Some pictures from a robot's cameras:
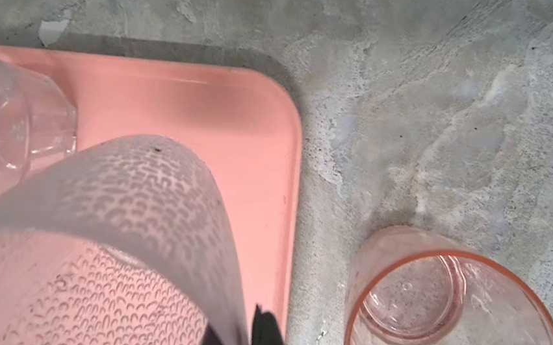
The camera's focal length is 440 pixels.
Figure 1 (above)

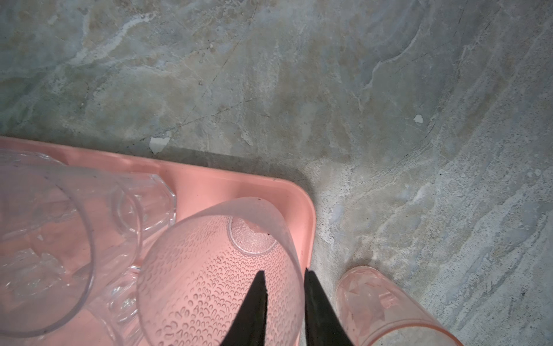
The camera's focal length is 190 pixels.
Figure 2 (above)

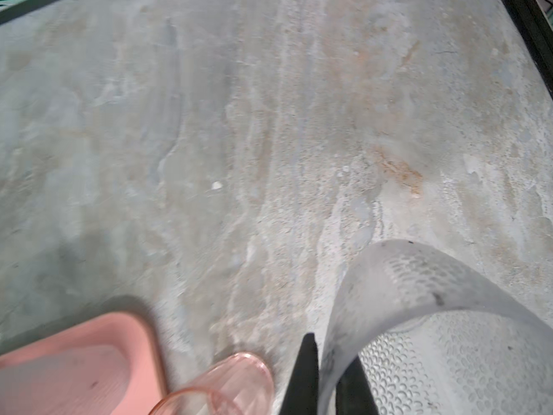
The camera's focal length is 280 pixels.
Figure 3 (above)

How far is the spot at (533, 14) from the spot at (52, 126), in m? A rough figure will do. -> 0.51
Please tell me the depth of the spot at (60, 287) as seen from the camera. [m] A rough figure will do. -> 0.31
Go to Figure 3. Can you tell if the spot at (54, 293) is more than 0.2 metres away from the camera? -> yes
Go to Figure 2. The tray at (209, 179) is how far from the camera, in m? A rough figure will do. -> 0.19
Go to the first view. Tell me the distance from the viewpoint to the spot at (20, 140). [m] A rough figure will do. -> 0.19
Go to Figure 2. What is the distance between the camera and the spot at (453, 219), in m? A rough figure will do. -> 0.19
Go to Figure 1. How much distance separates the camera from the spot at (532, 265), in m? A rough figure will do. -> 0.26
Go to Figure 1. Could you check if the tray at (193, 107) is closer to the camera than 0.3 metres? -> yes
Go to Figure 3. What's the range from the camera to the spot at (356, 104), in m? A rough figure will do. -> 0.26
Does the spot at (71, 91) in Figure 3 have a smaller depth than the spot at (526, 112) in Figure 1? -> no
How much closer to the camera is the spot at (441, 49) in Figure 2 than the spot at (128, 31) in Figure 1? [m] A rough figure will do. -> 0.06
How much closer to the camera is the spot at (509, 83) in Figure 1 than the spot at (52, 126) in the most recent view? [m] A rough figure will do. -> 0.09
